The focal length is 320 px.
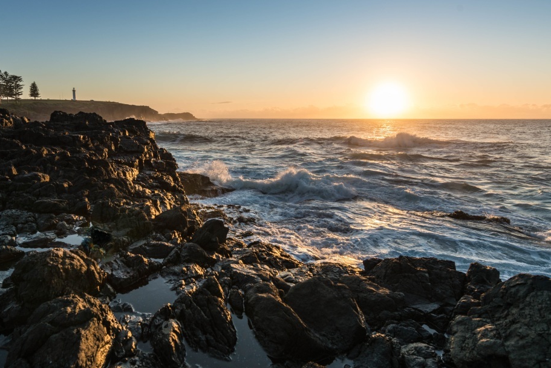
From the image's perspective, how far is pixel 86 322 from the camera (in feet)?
16.4

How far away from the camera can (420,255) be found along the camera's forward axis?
35.9 ft

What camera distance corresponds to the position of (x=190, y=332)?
5767mm

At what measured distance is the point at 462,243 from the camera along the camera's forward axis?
39.6ft

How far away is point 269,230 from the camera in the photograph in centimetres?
1338

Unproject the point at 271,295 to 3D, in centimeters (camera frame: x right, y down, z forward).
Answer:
(-8, 224, 649)

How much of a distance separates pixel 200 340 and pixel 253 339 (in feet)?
3.11

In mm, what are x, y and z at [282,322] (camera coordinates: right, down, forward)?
(124, 2501, 5836)

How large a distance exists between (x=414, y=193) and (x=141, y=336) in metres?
17.9

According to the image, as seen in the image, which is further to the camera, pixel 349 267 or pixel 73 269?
pixel 349 267

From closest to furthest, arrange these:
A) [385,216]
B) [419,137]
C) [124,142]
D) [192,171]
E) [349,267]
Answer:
[349,267] → [385,216] → [124,142] → [192,171] → [419,137]

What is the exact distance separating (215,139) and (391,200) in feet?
131

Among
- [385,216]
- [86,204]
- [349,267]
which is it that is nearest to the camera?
[349,267]

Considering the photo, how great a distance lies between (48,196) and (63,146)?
18.2ft

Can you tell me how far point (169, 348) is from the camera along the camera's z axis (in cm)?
517

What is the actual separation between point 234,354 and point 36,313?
10.5ft

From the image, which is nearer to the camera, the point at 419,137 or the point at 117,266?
the point at 117,266

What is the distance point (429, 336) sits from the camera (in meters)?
6.28

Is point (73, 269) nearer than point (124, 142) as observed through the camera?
Yes

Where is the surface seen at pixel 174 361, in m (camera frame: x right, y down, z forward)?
(-1.57, 2.76, 5.06)

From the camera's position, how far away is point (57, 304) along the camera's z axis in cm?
519

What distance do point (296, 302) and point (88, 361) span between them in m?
3.69

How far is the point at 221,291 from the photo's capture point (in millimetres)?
6847
